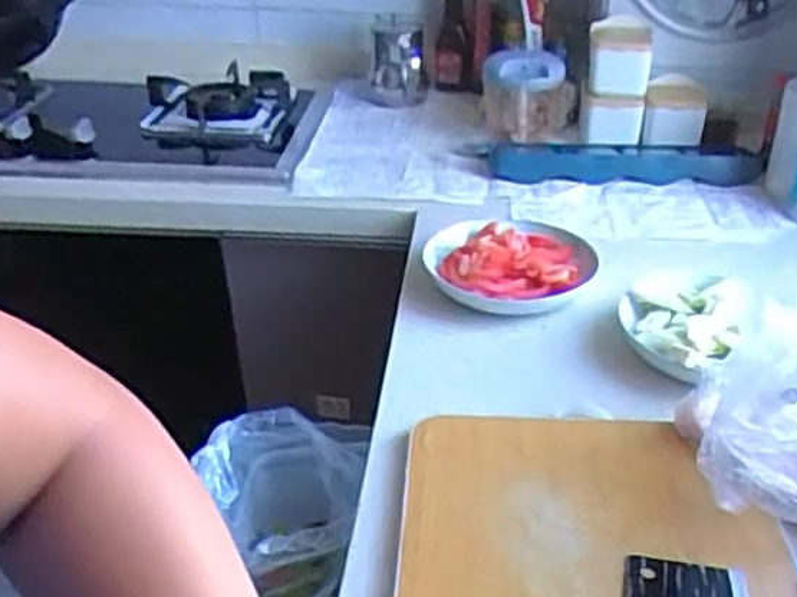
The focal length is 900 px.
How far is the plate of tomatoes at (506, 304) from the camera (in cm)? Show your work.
Opposite edges: (421, 261), (599, 265)
Real size ≈ 20.4 cm
Size in the image = sqrt((599 - 421)^2 + (265 - 261)^2) = 178 px
Depth = focal length * real size / size in the image = 900 * 20.4 / 178 = 103.1 cm
